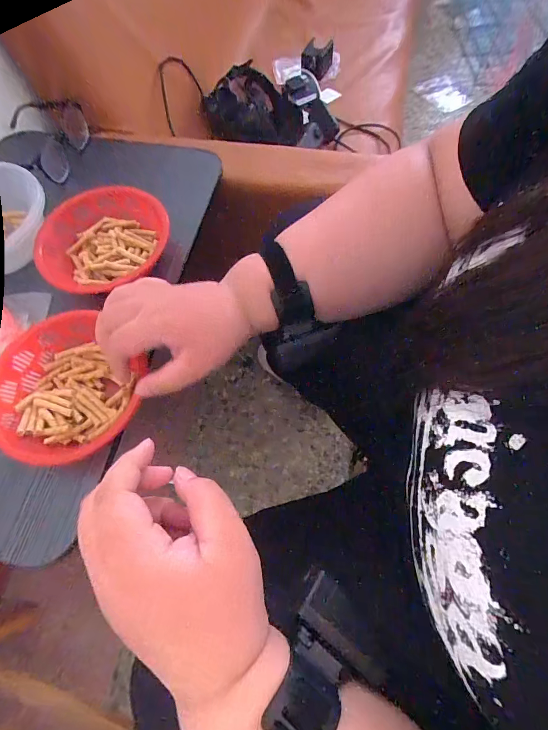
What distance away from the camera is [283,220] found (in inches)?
24.82

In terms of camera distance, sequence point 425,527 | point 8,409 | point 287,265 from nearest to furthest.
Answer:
point 425,527
point 287,265
point 8,409

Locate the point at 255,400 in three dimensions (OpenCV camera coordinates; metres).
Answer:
(-0.048, 0.092, 0.930)

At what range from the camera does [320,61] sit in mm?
931

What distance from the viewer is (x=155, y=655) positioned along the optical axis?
0.20 m

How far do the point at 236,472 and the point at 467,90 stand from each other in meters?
2.25

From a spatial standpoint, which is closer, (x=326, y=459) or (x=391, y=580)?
(x=391, y=580)

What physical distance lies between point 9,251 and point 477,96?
8.132 ft

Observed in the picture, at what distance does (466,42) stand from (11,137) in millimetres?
2387

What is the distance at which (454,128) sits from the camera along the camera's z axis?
1.136 feet

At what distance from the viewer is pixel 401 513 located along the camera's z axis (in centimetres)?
44.2

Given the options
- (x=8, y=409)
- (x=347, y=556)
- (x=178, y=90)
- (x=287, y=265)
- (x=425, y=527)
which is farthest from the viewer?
(x=178, y=90)

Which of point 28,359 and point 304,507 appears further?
point 304,507

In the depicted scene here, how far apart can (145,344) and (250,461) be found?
1.939ft

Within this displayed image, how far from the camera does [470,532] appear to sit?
0.17 metres

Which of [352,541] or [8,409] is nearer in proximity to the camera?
[8,409]

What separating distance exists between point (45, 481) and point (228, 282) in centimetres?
28.0

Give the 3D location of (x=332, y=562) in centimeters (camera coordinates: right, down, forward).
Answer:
(6.8, 22.9, 41.5)

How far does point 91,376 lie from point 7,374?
0.08 m

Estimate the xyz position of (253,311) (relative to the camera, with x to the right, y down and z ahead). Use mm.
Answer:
(-19, -49, 329)

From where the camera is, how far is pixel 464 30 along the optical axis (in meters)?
1.97

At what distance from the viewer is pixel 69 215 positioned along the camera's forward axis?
45.8cm

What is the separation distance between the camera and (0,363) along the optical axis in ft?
1.25
